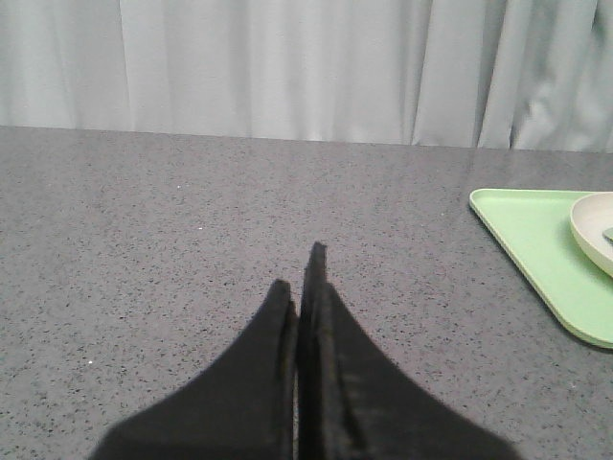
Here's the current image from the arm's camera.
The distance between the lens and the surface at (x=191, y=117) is 73.2 cm.
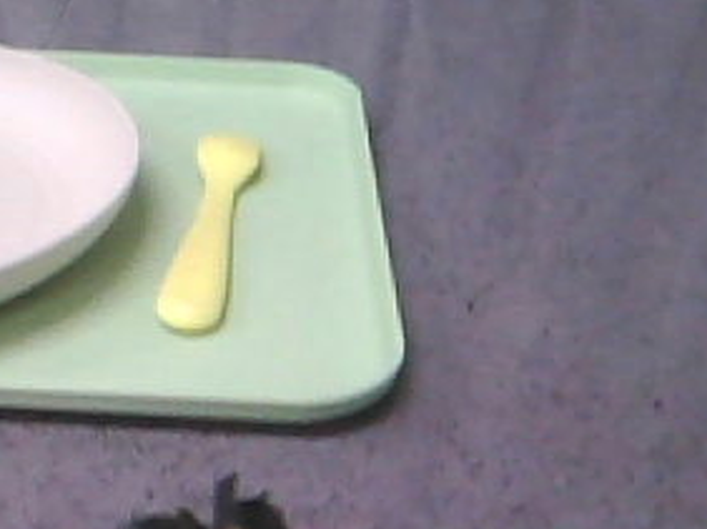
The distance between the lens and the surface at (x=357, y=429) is 36.2 cm.
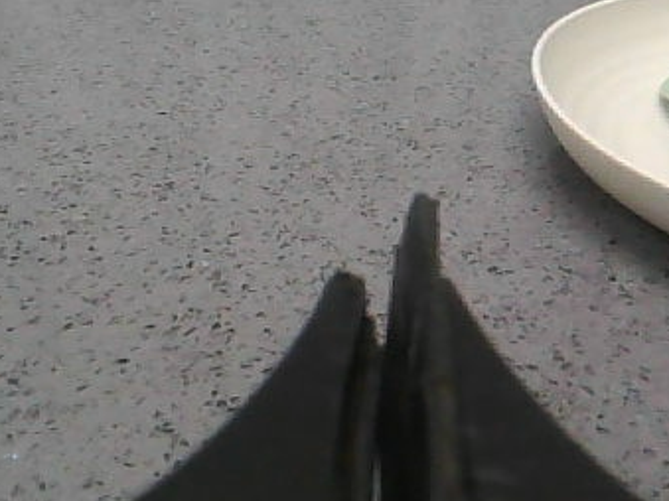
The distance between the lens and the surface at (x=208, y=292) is 26.8 cm.
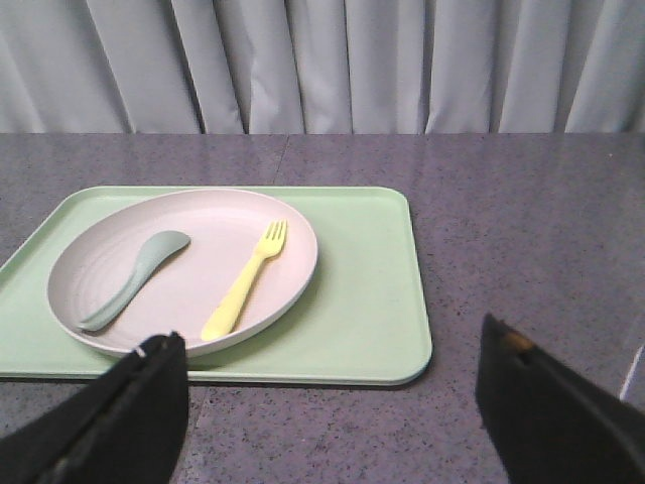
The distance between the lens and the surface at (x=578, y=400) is 8.0 cm.
